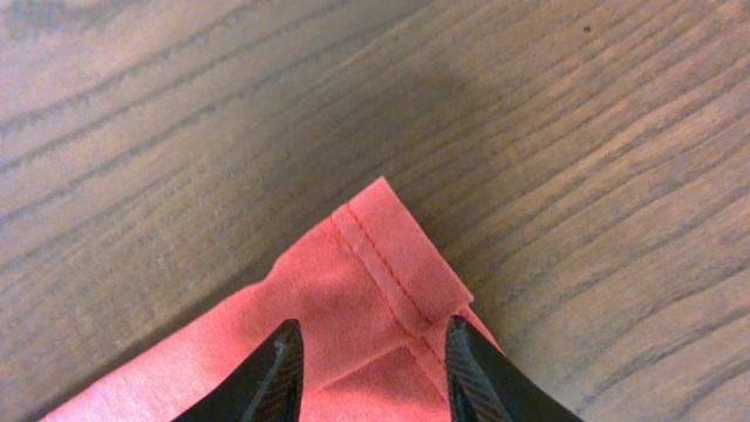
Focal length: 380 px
<question>If I'm looking through this camera, how far away is the cloth at (363, 280)? Round it.</question>
<answer>11 centimetres.</answer>
<question>Does the hand's line of travel pass the cloth at (363, 280) at a distance of 2 centimetres or less?</question>
<answer>Yes.</answer>
